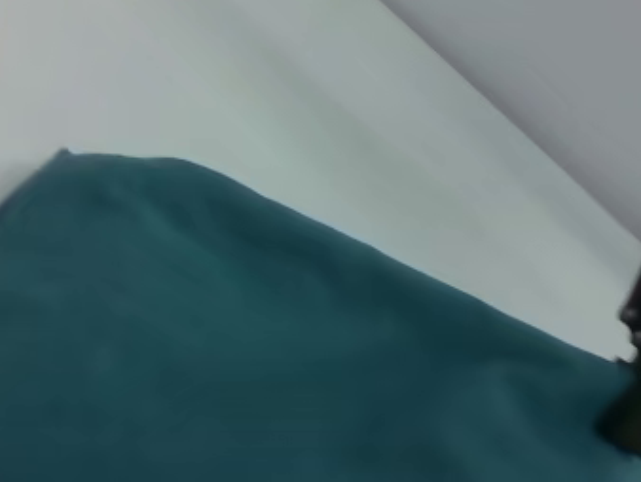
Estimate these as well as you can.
point x=181, y=359 range from camera (centimetres) = 34.0
point x=116, y=139 range from camera (centimetres) = 42.9
point x=99, y=232 range from camera (centimetres) = 36.1
point x=74, y=173 range from camera (centimetres) = 37.9
point x=376, y=388 range from camera (centimetres) = 38.7
point x=302, y=266 range from camera (centimetres) = 41.6
point x=476, y=44 range from camera (centimetres) = 73.9
d(point x=99, y=232, point x=376, y=388) (centimetres) = 10.6
